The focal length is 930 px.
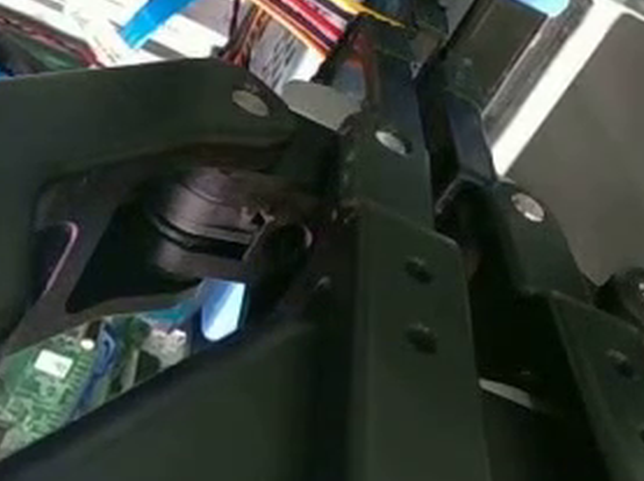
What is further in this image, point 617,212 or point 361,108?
point 617,212

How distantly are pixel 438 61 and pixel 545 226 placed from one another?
42 millimetres

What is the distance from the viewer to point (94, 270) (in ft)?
0.35

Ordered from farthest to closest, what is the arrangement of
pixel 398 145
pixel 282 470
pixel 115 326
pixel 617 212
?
1. pixel 115 326
2. pixel 617 212
3. pixel 398 145
4. pixel 282 470

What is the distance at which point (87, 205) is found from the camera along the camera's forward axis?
0.10 meters

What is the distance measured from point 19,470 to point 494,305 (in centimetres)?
6.7

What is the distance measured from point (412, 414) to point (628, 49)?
210mm

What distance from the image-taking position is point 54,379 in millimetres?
396

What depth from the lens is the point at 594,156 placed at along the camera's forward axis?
0.844 feet

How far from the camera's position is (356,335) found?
0.08 metres

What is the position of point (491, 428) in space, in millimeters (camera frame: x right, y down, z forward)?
(17, 18, 93)

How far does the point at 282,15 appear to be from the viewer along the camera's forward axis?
15.6 centimetres

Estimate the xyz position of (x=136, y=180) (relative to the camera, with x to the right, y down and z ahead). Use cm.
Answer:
(-2.0, -0.7, 10.0)

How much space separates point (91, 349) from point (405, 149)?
0.919ft

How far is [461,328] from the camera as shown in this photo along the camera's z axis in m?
0.09

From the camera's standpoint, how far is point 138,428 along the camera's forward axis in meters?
0.07

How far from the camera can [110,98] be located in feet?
0.33

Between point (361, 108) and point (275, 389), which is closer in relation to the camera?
point (275, 389)

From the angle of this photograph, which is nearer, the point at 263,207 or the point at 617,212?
the point at 263,207

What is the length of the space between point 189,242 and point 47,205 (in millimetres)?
28

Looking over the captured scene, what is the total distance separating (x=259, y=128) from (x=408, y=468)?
0.05 meters

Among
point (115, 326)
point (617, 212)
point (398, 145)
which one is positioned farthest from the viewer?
point (115, 326)

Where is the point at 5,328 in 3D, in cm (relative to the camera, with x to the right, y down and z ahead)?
(-2.4, 0.7, 7.3)
